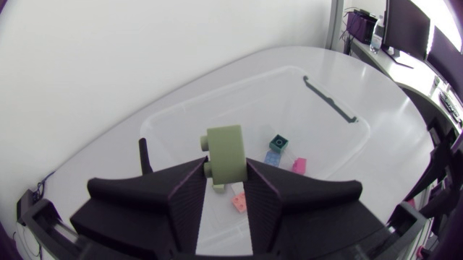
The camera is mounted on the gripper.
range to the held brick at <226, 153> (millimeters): 92
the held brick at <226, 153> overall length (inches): 1.3
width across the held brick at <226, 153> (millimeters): 20
